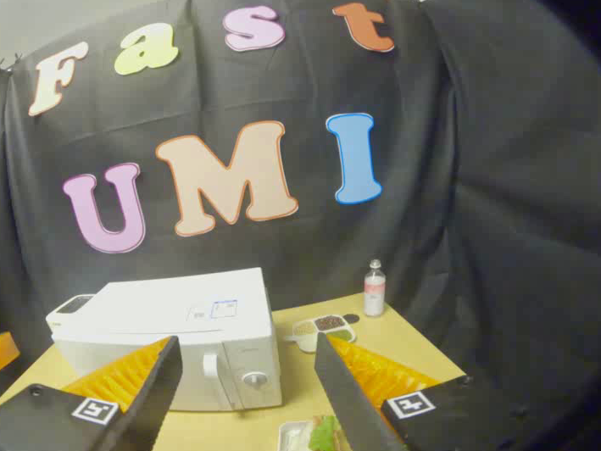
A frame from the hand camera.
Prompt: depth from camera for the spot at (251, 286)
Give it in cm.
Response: 54.6 cm

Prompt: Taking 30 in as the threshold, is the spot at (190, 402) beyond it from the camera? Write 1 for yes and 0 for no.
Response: 0

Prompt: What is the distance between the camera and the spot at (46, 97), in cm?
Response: 50.4 cm

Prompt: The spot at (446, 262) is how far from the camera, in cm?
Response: 96.5 cm

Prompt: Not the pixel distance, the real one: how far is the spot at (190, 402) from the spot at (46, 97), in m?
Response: 1.125 m

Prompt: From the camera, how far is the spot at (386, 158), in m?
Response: 0.822 m

